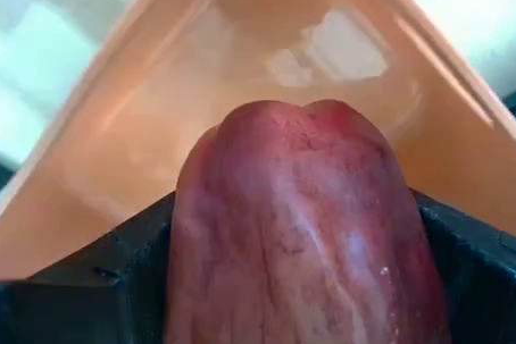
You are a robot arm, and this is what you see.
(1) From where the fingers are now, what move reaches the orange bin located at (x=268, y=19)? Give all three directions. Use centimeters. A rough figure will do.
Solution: left 1, up 5, forward 6
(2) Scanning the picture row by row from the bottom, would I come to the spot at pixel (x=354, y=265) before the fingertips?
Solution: yes
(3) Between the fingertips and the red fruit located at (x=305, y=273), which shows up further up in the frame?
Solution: the fingertips
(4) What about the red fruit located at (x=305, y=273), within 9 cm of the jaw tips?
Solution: yes
